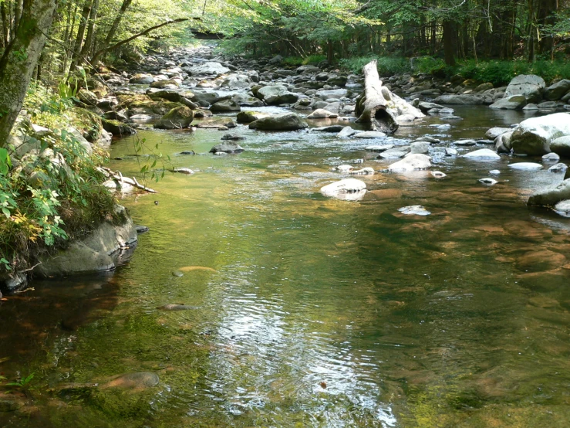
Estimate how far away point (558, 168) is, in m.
9.168
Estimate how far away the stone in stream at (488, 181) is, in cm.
850.8
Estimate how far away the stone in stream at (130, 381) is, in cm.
326.1
